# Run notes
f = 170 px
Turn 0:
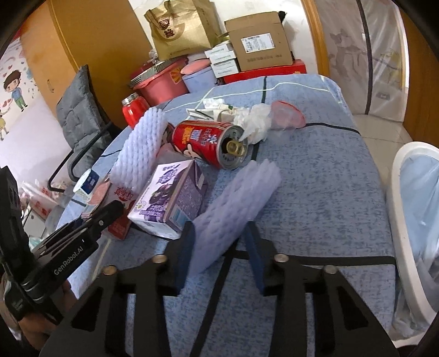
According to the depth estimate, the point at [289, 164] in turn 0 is 16.1 centimetres from the camera.
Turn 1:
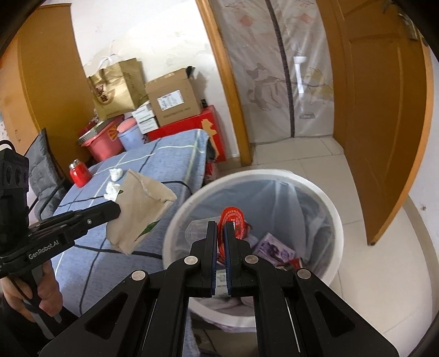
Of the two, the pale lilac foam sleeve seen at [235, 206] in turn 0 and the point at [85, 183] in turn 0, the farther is the point at [85, 183] in turn 0.
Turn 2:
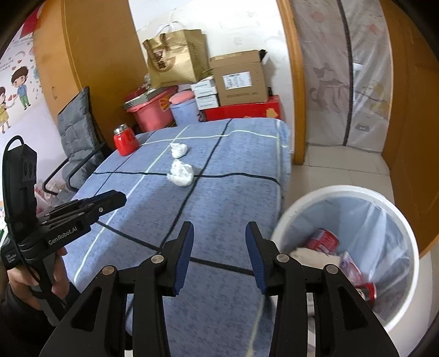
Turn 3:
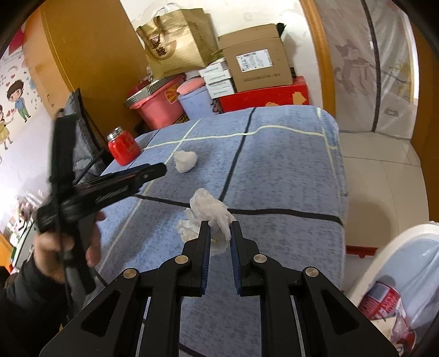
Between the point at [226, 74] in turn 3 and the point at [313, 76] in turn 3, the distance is 41.2 centimetres.
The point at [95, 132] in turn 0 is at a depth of 50.2 centimetres.
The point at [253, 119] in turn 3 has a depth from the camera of 33.4 centimetres.
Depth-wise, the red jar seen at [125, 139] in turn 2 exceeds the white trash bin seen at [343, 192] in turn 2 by 29.1 centimetres.
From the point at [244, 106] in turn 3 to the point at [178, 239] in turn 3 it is 65.9 centimetres.
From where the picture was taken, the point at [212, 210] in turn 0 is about 13.1 centimetres away.
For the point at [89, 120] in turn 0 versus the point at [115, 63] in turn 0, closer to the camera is the point at [89, 120] in turn 0.
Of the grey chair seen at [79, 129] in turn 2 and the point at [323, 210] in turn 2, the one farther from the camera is the grey chair seen at [79, 129] in turn 2.
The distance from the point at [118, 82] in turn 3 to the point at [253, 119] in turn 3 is 82.2 centimetres.
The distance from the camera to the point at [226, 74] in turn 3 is 58.7 centimetres.
